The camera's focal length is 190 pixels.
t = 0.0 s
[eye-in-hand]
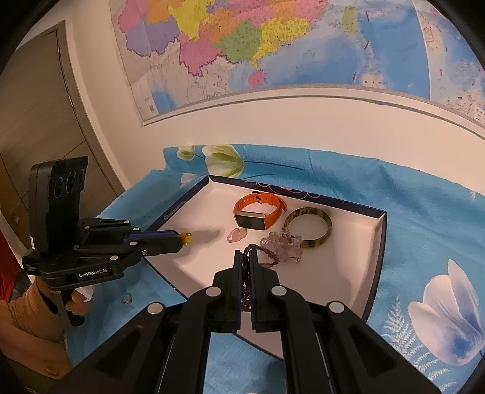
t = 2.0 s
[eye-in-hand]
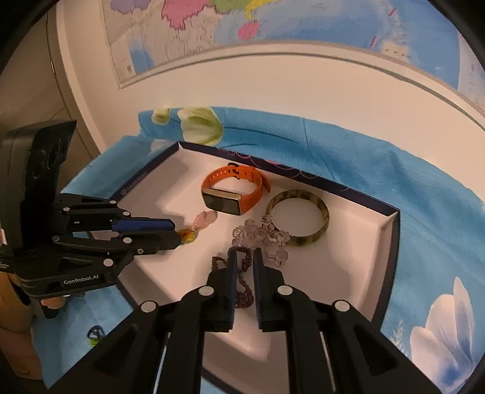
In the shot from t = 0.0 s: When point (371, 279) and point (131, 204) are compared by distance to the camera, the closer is point (371, 279).
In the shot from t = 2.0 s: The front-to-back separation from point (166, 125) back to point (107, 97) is 13 centimeters.
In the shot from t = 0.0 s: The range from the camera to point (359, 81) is 17 centimeters.
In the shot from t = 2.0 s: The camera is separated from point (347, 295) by 12 centimeters.
